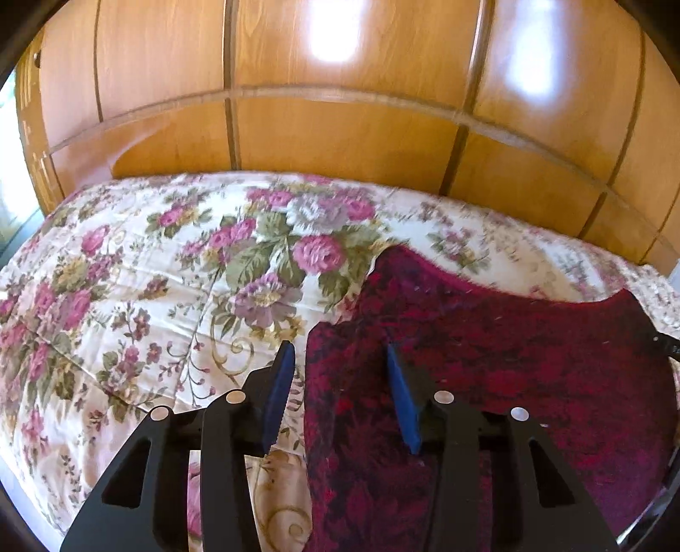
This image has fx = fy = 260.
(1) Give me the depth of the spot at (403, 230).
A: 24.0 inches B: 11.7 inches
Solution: B: 11.7 inches
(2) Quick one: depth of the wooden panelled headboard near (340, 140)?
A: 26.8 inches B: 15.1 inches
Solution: B: 15.1 inches
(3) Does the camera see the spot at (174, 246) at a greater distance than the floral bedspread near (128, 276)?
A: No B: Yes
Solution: B: Yes
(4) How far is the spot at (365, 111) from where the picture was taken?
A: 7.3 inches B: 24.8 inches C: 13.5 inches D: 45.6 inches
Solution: C: 13.5 inches
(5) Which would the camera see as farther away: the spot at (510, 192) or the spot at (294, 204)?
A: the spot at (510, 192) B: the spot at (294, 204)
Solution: A: the spot at (510, 192)
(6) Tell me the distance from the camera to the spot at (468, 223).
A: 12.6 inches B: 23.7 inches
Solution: A: 12.6 inches
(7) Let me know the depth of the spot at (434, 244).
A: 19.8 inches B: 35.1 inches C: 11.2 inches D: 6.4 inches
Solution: C: 11.2 inches
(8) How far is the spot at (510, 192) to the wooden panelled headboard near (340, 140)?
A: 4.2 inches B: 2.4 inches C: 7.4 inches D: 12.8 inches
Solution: D: 12.8 inches
